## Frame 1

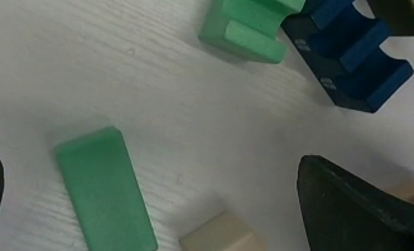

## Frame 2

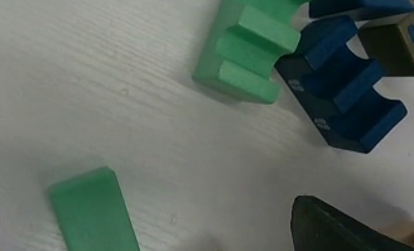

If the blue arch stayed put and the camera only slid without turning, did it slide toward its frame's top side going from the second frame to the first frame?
no

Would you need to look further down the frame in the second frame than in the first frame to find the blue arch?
yes

